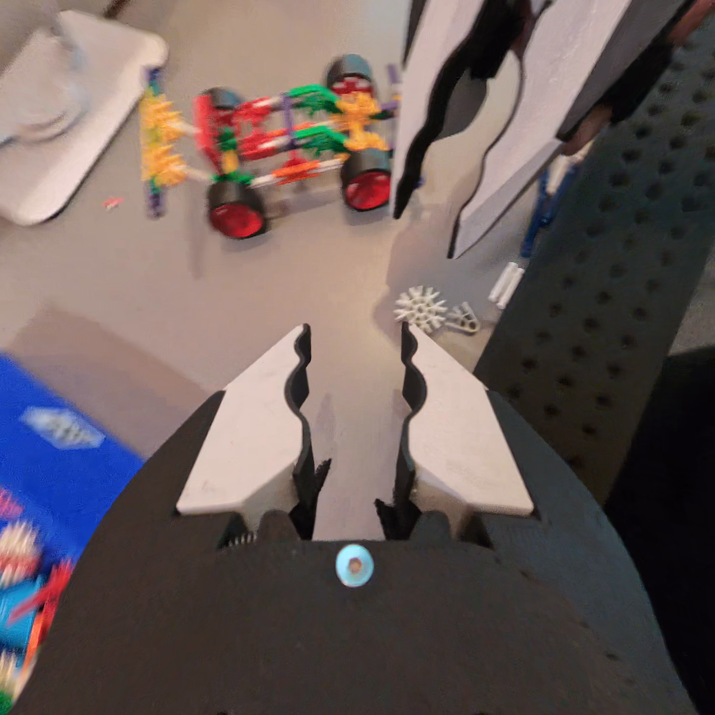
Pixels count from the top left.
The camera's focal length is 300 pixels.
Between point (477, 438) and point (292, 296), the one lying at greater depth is point (292, 296).
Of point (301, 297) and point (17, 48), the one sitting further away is point (17, 48).
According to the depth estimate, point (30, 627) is 20.6 cm from the camera.
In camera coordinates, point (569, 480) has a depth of 6.6 cm.
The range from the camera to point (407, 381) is 10.6 cm.
